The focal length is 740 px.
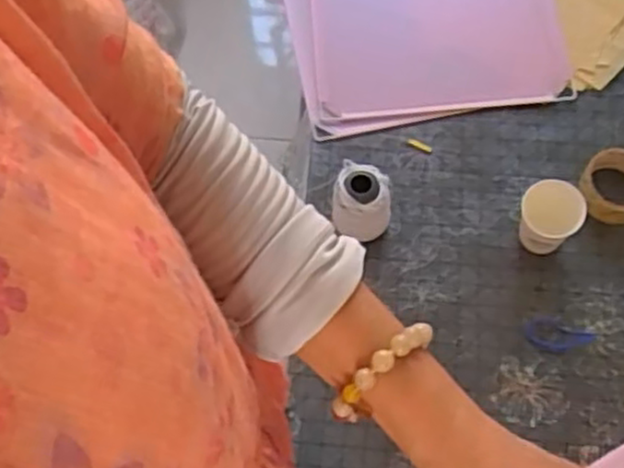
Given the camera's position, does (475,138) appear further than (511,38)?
No

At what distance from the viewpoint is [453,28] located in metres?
1.14

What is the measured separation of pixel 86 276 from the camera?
0.20 m

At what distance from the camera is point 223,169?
34.3 cm

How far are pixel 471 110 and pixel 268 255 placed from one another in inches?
28.91

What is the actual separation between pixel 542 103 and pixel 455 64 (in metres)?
0.19

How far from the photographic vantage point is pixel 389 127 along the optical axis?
101.0 cm

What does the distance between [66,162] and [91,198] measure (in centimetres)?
1.2

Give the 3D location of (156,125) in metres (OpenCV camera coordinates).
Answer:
(-0.065, -0.046, 0.314)

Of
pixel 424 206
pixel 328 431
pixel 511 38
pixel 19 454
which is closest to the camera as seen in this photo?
pixel 19 454

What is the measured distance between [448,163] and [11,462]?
854mm

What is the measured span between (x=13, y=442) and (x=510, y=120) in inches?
36.15

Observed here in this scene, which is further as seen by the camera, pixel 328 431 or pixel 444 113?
pixel 444 113

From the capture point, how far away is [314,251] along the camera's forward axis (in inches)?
13.52

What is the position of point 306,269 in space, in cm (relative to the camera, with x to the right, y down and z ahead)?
(-0.2, 1.6, 34.0)

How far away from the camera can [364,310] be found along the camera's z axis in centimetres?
35.0

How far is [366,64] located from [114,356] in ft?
3.41

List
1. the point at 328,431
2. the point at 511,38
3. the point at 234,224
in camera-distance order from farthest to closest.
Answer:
the point at 511,38 > the point at 328,431 > the point at 234,224

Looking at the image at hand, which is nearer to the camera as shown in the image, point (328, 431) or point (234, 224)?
point (234, 224)

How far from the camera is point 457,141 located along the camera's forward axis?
997 millimetres

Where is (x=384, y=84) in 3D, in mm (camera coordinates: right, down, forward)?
(116, -239, 1173)

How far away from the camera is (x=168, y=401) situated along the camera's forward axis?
8.43 inches

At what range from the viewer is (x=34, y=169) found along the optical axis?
20.1 cm
